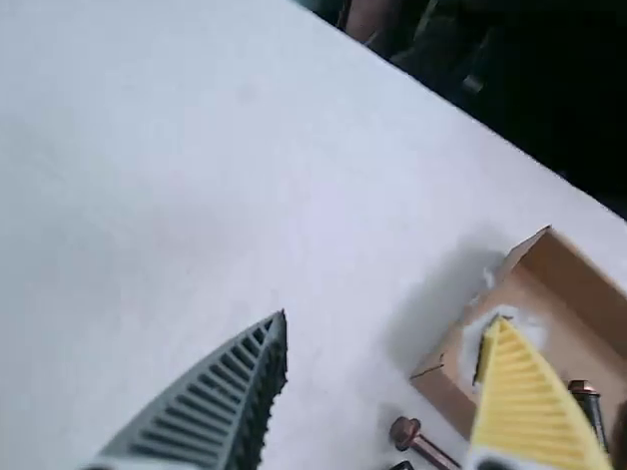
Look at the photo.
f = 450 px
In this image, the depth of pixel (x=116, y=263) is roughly 27.3 centimeters.
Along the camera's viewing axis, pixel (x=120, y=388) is 23.7 centimeters out.
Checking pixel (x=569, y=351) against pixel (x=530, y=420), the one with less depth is pixel (x=530, y=420).
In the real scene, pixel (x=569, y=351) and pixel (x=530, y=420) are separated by 29.1 centimeters, point to point.
